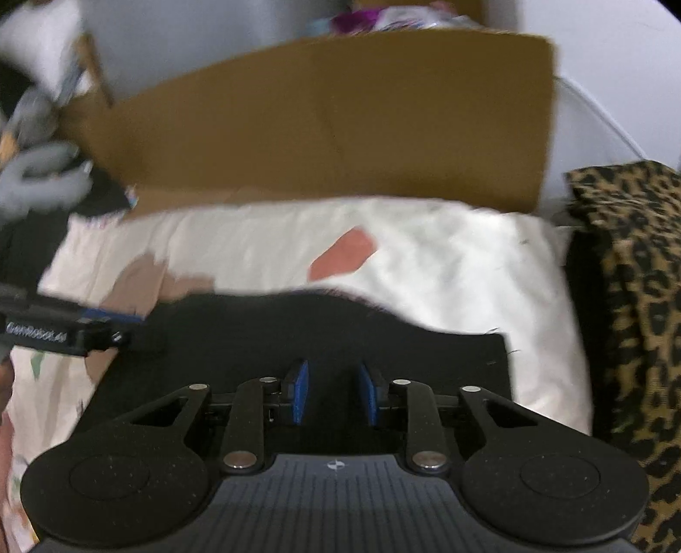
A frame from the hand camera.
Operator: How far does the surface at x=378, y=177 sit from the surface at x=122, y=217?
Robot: Approx. 523 millimeters.
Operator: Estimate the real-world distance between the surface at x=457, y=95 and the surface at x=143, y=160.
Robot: Approx. 619 millimeters.
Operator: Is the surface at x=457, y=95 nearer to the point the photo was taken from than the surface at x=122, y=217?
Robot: Yes.
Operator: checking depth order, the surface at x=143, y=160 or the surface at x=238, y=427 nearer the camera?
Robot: The surface at x=238, y=427.
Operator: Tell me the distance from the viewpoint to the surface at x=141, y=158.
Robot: Approx. 563 millimeters.
